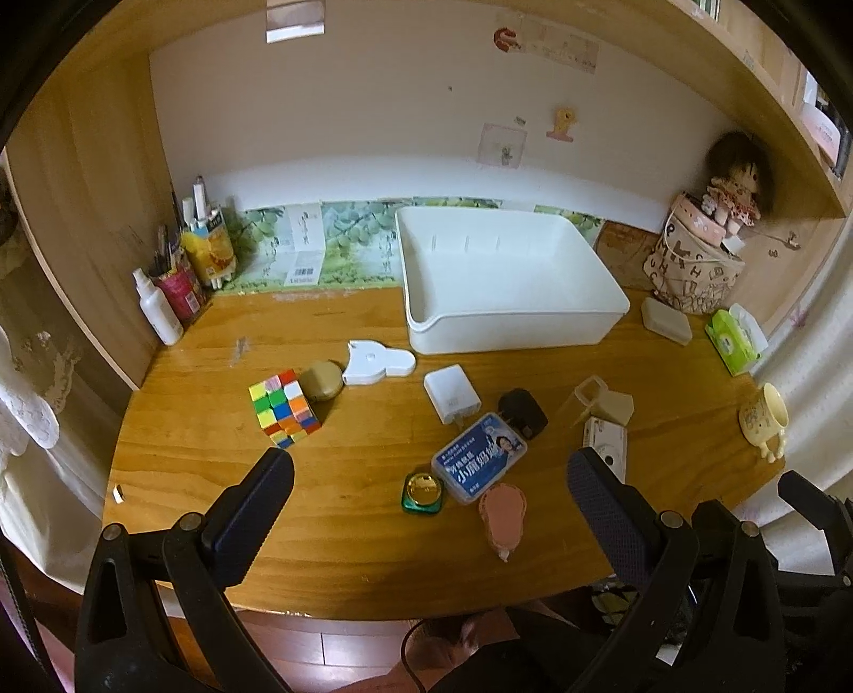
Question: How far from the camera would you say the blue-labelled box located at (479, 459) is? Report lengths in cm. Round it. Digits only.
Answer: 31

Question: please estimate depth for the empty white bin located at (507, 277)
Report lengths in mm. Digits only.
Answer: 529

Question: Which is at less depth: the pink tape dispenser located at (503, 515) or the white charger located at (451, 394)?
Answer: pink tape dispenser

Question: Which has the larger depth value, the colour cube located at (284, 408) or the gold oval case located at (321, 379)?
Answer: gold oval case

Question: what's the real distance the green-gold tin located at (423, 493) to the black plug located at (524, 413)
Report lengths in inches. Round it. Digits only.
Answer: 6

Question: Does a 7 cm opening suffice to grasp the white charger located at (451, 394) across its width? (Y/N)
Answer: Y

